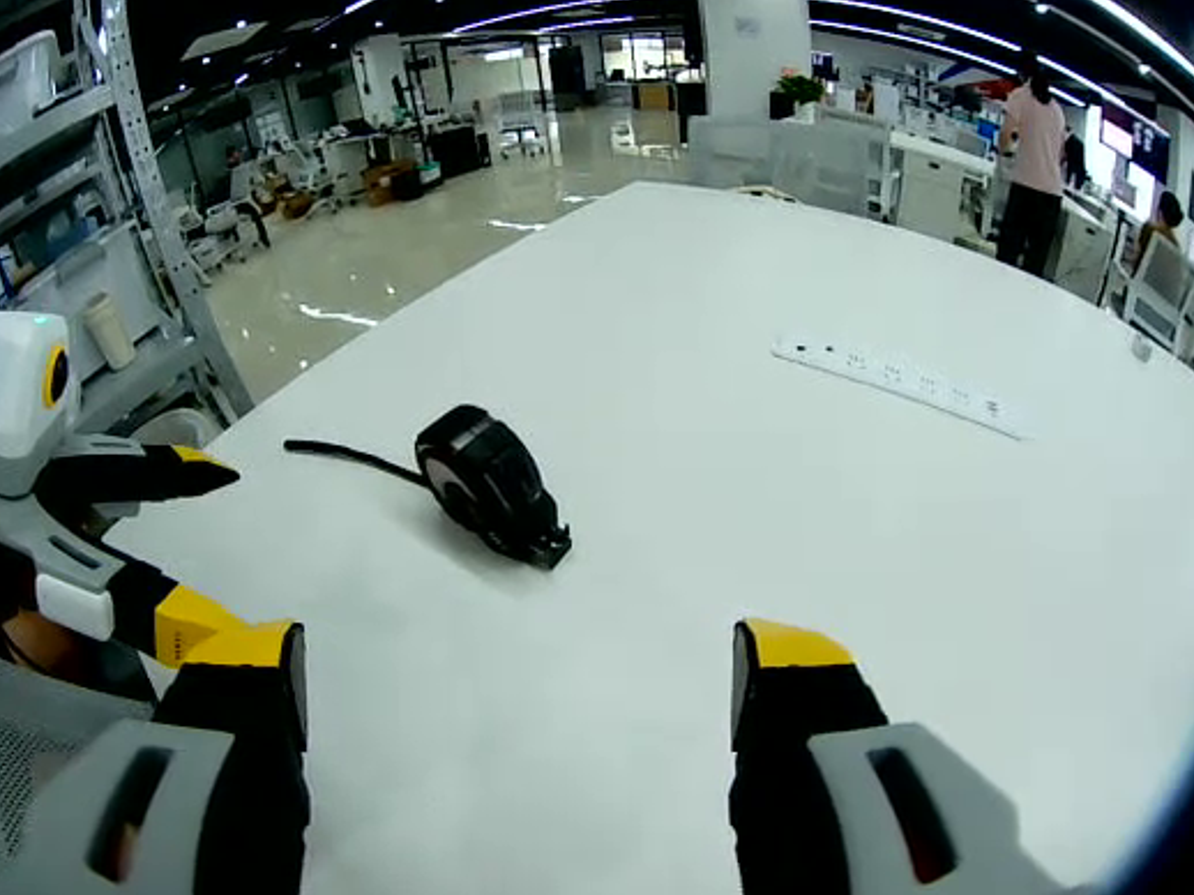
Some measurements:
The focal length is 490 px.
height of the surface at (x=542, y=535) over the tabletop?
1.8cm
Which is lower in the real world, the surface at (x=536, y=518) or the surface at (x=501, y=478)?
the surface at (x=536, y=518)
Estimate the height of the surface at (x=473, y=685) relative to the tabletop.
0.0cm
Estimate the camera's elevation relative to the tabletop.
26.3cm
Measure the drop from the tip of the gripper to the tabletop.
13.8cm
